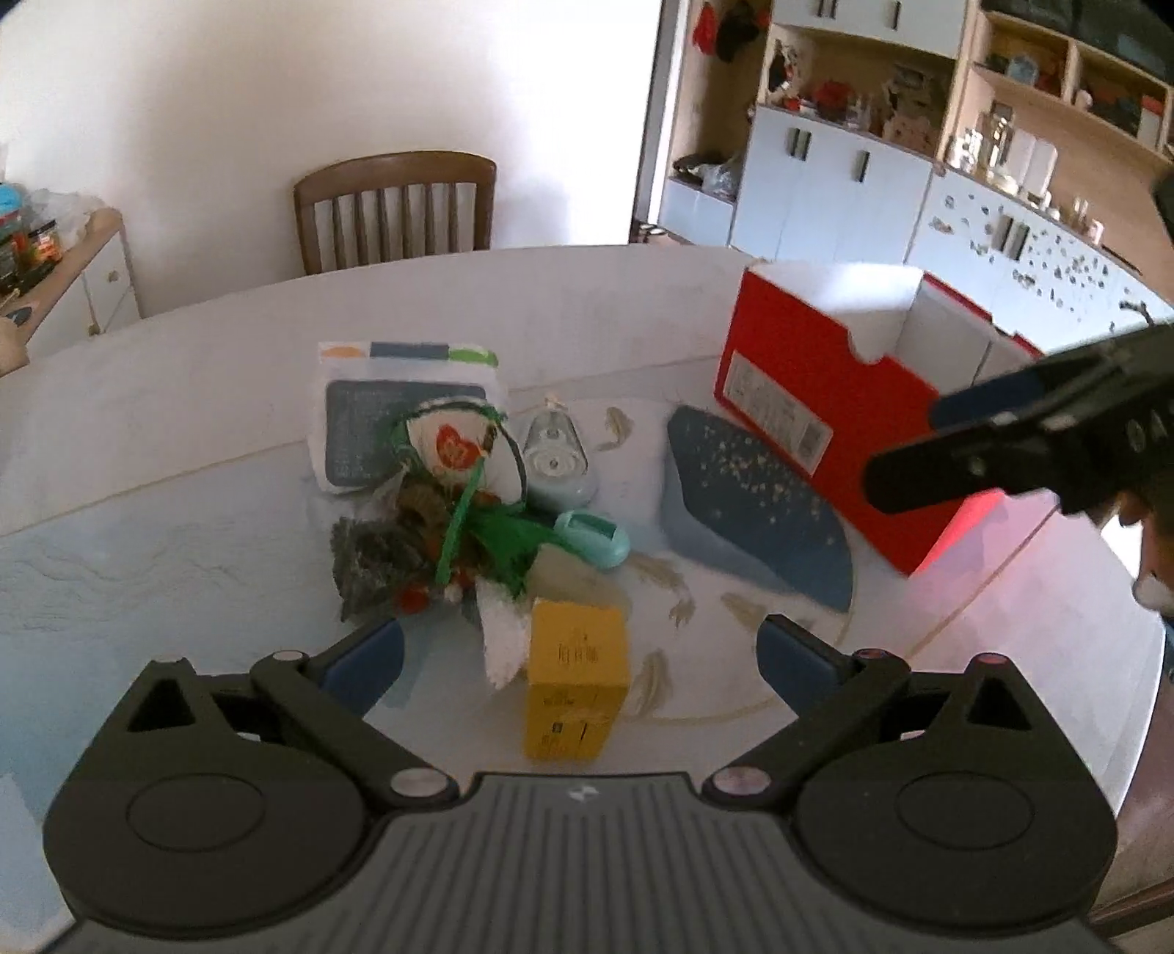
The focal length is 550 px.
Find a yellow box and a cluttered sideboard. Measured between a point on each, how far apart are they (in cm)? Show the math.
Yellow box: pixel (580, 677), depth ≈ 15.8 cm
Cluttered sideboard: pixel (980, 147), depth ≈ 142.1 cm
Difference in the image plane ≈ 211.9 cm
Depth difference = 142.1 - 15.8 = 126.3 cm
Distance = √(difference in the image plane² + depth difference²) = √(211.9² + 126.3²) = 246.7 cm
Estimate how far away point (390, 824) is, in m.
0.051
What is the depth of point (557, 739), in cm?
18.6
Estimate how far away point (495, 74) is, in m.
0.976
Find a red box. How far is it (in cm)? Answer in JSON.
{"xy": [837, 359], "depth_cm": 30.1}
